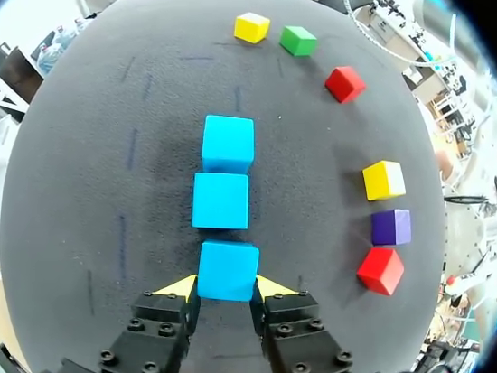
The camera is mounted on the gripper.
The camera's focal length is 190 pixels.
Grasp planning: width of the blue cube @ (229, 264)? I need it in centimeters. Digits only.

2.9

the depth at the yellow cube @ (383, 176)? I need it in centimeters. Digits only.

11.9

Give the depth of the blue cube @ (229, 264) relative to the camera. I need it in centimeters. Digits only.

9.2

